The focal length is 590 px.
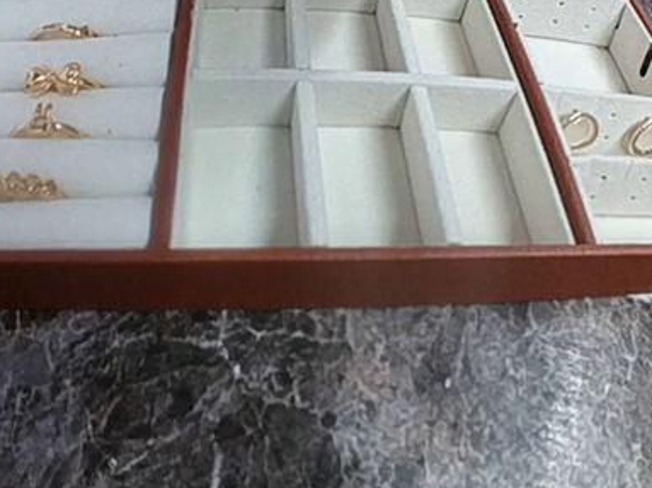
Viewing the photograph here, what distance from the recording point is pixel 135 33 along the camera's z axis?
135mm

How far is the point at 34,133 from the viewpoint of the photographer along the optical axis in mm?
117

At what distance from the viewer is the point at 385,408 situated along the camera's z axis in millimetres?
120

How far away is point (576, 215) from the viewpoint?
0.13 m

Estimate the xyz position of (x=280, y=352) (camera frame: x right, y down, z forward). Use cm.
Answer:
(-1.0, 2.3, 12.4)

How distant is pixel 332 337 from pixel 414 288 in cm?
2.1

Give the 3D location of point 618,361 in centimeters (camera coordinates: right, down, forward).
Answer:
(7.3, 3.0, 13.2)

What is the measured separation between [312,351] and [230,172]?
0.05 m

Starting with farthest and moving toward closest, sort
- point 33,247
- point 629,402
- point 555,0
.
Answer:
point 555,0 → point 629,402 → point 33,247

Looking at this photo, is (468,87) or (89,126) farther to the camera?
(468,87)

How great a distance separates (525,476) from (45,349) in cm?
10.8

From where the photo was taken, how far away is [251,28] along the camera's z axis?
166 millimetres

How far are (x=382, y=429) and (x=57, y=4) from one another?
0.13 meters

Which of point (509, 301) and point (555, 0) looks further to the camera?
point (555, 0)

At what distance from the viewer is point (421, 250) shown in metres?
0.11

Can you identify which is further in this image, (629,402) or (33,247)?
(629,402)

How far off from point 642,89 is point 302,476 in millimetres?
159

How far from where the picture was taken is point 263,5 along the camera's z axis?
0.17m

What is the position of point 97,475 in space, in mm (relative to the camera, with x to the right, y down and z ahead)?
(-46, 47, 106)

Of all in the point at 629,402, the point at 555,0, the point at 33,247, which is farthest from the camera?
the point at 555,0

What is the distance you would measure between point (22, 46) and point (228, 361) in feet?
0.30

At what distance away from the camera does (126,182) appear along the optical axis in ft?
0.38

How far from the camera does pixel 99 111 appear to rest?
0.401 feet
